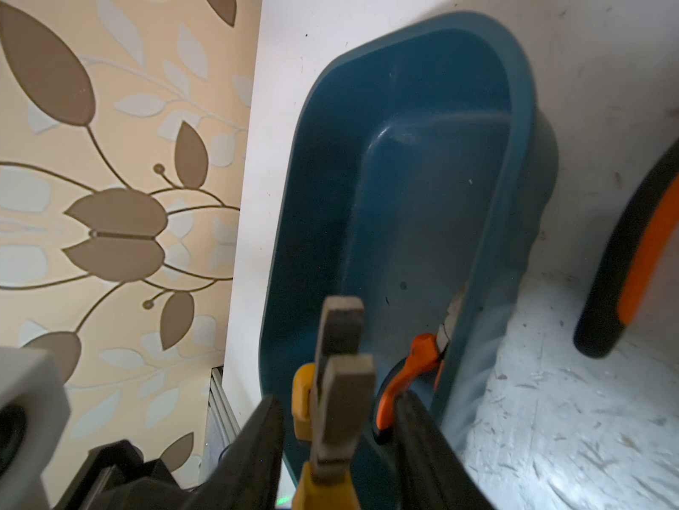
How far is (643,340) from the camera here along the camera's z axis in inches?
4.40

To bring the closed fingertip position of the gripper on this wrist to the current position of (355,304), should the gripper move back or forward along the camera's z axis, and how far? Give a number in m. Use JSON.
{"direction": "back", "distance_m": 0.023}

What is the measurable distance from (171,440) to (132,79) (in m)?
0.659

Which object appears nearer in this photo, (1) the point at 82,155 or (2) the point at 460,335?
(2) the point at 460,335

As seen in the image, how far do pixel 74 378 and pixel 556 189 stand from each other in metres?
0.706

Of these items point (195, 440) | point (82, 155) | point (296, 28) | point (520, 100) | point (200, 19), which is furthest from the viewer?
point (195, 440)

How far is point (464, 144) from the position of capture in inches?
6.58

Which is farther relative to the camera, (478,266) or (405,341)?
(405,341)

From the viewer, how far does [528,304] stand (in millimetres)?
143

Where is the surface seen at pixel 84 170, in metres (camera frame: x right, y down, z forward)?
(-0.412, -0.127, 0.447)

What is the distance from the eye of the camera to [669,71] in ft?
0.354

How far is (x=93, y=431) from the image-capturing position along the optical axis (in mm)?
521

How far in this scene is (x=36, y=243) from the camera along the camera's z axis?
43.1 cm

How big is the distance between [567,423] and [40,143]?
660mm

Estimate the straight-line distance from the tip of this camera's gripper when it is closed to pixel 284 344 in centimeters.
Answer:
17.2

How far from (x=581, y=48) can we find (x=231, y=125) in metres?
0.560

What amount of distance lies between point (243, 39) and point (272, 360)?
57.1 centimetres

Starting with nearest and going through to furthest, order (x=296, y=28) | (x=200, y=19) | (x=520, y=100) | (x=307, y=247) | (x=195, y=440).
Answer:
(x=520, y=100), (x=307, y=247), (x=296, y=28), (x=200, y=19), (x=195, y=440)

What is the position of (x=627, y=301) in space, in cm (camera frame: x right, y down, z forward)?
(10.4, 1.6, 10.6)

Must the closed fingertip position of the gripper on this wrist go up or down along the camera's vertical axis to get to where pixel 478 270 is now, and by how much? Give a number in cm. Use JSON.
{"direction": "up", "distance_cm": 4.4}

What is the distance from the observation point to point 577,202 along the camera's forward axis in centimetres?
12.8

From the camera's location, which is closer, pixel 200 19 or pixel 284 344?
pixel 284 344

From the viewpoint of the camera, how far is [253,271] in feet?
1.464

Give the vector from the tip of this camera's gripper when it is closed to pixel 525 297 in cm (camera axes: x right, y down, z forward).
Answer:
(9.4, -2.9, 4.9)

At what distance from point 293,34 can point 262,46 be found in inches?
5.79

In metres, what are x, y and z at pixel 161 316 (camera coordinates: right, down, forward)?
(-0.349, 0.112, 0.550)

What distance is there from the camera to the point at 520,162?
0.295ft
